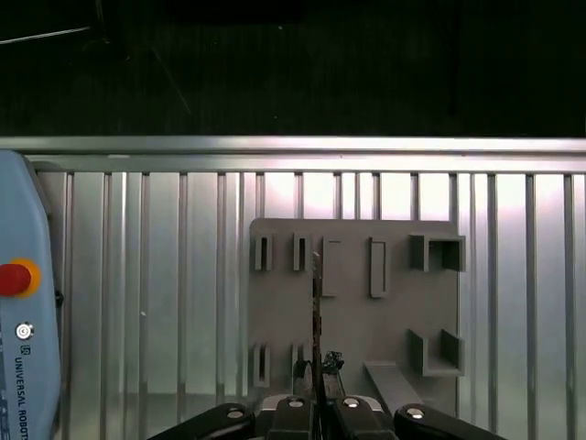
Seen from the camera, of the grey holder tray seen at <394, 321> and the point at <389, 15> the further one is the point at <389, 15>.
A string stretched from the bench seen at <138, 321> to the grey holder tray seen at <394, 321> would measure 26 centimeters.
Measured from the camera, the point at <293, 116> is 117 centimeters away.
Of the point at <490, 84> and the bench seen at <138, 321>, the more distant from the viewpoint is the point at <490, 84>.
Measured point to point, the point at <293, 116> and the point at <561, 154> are 89 centimeters apart.
